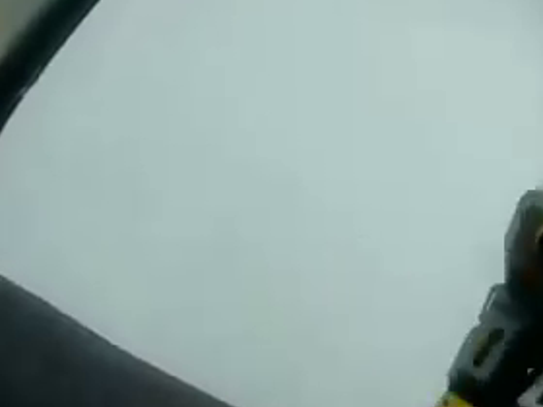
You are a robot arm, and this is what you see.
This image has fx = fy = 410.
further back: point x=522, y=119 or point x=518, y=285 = Point x=522, y=119.
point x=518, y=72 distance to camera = 80.1 centimeters.
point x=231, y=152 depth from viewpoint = 60.3 centimeters.
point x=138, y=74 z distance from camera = 59.1 centimeters.
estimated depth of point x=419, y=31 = 74.0 centimeters.
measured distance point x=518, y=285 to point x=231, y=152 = 47.2 centimeters.
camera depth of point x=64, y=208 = 53.3 centimeters.
